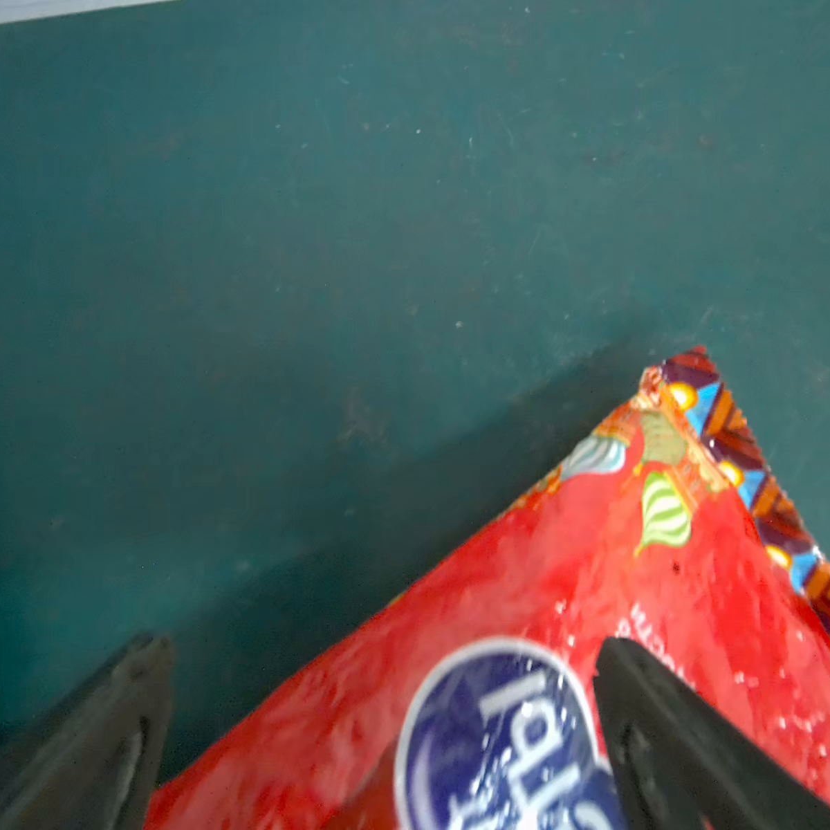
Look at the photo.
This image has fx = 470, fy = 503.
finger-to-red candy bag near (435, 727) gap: 2 cm
